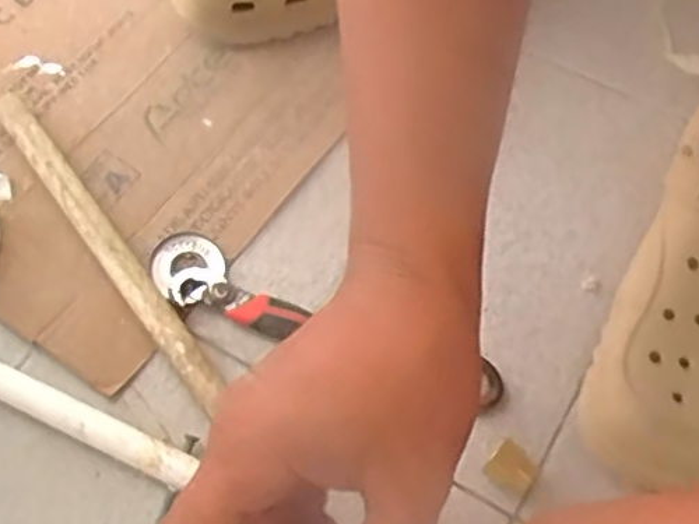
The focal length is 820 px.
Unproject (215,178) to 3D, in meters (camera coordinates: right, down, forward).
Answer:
(-0.090, -0.056, 0.549)

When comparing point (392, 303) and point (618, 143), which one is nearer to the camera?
point (392, 303)

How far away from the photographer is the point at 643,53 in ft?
2.00

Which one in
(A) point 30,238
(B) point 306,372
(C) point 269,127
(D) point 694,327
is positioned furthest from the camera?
(C) point 269,127

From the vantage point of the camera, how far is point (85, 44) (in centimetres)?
59.3

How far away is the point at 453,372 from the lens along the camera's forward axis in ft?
0.89

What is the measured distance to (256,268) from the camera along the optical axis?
0.52 metres

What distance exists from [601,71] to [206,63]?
0.932 ft

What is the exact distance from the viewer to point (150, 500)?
1.491 feet

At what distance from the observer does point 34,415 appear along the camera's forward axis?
47.5 centimetres

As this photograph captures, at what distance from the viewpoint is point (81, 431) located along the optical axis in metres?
0.45

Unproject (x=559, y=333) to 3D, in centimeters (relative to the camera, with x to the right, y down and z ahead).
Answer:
(13.0, 4.5, 51.4)

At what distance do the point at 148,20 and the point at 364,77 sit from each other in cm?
37.0

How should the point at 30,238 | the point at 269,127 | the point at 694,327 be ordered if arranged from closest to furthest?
the point at 694,327, the point at 30,238, the point at 269,127

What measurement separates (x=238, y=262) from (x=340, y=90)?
147mm

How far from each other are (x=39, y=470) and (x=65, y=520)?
0.114 feet

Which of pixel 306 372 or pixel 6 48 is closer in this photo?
pixel 306 372

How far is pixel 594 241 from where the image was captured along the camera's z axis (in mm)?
543

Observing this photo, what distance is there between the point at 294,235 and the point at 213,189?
0.06m

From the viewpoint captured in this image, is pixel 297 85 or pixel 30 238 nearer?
pixel 30 238

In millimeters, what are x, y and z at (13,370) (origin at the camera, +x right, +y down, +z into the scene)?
(-202, 65, 478)

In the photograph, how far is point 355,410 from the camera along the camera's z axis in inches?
10.08

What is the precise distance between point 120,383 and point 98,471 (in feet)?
0.18
